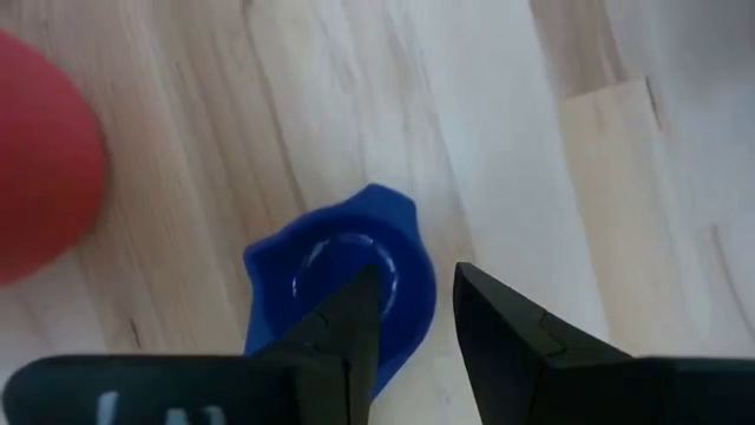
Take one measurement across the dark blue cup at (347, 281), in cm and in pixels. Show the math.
Physical size ≈ 5.9 cm
Endpoints: (248, 249), (433, 309)
Apparent size = √((433 − 248)² + (309 − 249)²) = 194 px
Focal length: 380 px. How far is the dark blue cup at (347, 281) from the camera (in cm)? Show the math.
Distance = focal length × physical size / apparent size = 380 × 5.9 / 194 = 11.6 cm
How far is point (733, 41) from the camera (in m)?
0.146
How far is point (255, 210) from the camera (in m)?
0.134
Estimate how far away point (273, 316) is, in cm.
11.3
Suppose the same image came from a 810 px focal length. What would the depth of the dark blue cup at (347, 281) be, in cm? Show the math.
Distance = focal length × physical size / apparent size = 810 × 5.9 / 194 = 24.6 cm
